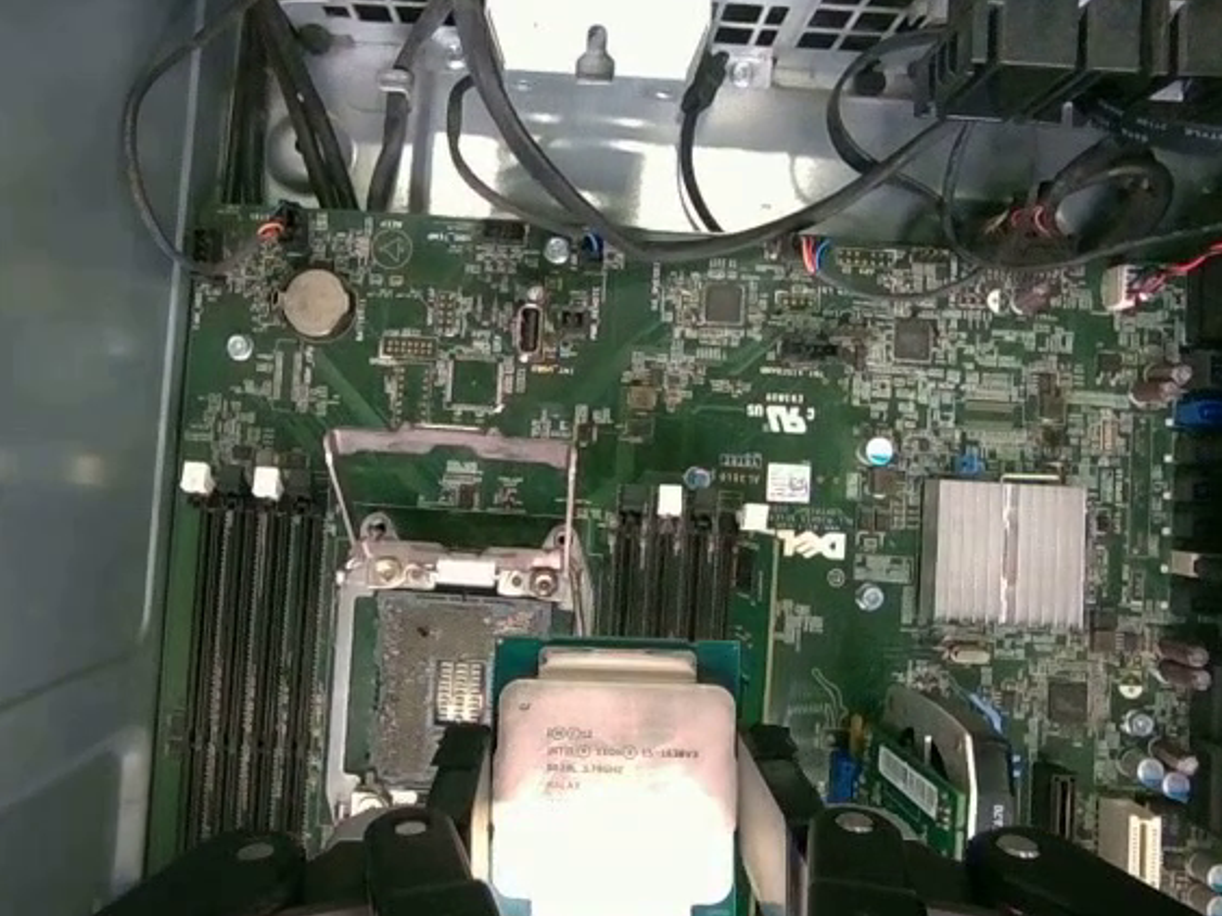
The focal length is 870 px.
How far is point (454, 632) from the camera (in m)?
0.254
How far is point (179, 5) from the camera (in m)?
0.248
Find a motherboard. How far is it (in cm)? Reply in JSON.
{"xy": [465, 435], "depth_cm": 25.9}
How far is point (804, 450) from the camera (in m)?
0.260
